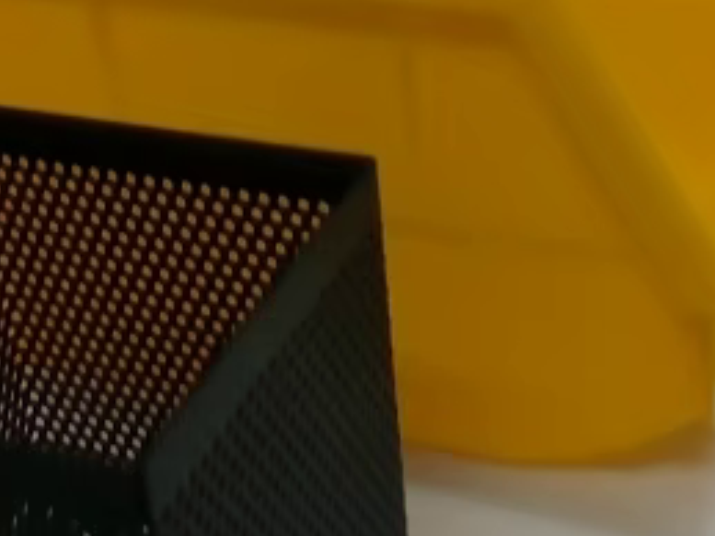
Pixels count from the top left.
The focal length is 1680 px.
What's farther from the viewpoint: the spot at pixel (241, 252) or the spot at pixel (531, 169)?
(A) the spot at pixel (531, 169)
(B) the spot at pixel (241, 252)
A
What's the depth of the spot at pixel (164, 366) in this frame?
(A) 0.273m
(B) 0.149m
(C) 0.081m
A
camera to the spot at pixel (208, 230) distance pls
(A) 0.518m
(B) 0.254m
B
